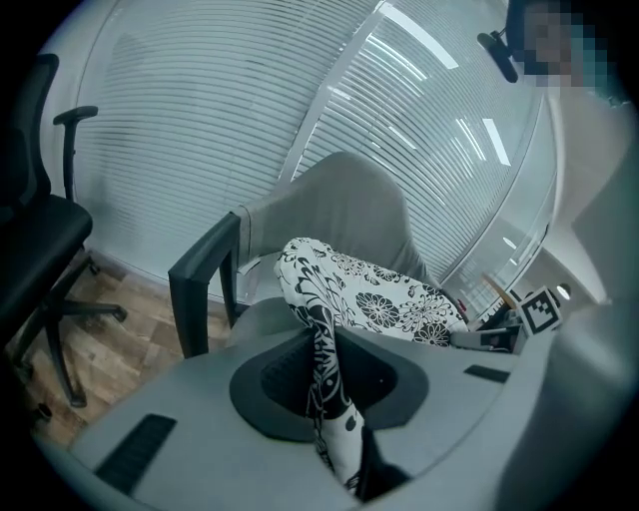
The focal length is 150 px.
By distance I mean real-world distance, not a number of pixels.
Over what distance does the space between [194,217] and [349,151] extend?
0.582m

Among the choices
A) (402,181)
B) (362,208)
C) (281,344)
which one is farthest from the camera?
(402,181)

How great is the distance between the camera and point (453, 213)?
0.592m

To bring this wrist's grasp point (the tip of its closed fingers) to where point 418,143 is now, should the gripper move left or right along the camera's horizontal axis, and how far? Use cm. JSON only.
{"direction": "right", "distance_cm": 33.9}

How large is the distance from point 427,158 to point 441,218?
0.308 meters

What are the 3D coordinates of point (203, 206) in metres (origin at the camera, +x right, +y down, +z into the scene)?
(-0.404, -0.169, 0.429)

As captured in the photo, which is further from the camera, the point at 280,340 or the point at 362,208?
the point at 362,208

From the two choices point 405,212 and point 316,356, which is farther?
point 405,212

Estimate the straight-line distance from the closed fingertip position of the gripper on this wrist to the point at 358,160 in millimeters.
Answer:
356

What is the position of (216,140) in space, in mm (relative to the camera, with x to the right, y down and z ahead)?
(-309, -342, 329)

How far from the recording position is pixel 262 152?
380mm

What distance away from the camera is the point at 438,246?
2.299 ft

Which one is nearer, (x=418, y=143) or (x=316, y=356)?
(x=316, y=356)

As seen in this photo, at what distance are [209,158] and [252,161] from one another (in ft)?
0.465

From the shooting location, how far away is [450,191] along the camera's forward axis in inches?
20.53

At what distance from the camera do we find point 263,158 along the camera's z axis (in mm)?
391

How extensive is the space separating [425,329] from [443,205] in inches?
24.60

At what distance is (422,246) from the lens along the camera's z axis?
68.4 cm

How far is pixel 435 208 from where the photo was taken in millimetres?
567

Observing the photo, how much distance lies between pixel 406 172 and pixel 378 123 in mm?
201

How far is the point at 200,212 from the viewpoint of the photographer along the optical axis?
1.435 ft

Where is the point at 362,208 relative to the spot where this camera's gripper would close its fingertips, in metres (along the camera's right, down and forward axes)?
(0.100, -0.174, 0.258)

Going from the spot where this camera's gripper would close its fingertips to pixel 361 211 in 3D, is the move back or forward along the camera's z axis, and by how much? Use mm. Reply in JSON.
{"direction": "forward", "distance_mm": 261}

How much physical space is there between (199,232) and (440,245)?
1.141 m

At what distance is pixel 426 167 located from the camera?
18.02 inches

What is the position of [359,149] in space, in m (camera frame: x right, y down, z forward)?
(0.126, -0.338, 0.415)

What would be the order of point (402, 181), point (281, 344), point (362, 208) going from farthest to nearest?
point (402, 181) > point (362, 208) > point (281, 344)
